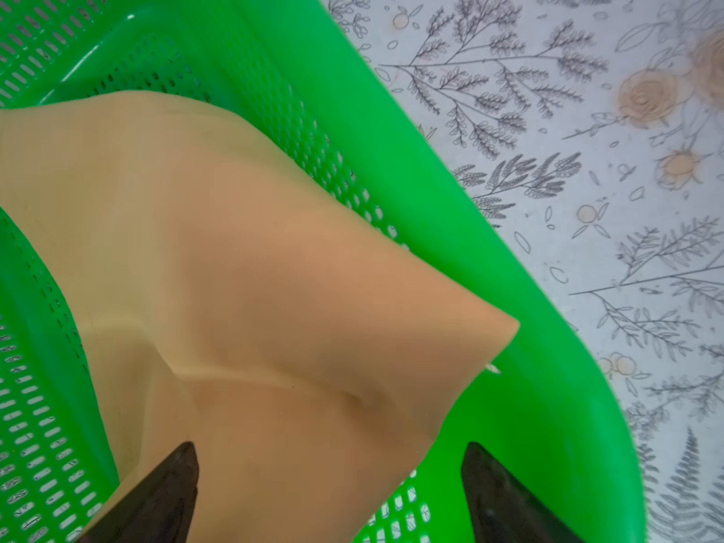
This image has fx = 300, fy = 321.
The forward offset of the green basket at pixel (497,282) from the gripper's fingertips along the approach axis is 0.011 m.
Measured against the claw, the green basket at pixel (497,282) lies right.
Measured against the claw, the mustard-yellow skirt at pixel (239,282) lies left.
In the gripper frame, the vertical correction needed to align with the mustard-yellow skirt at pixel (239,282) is 0.026 m up.
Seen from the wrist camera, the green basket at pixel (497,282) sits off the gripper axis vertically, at 0.052 m up.
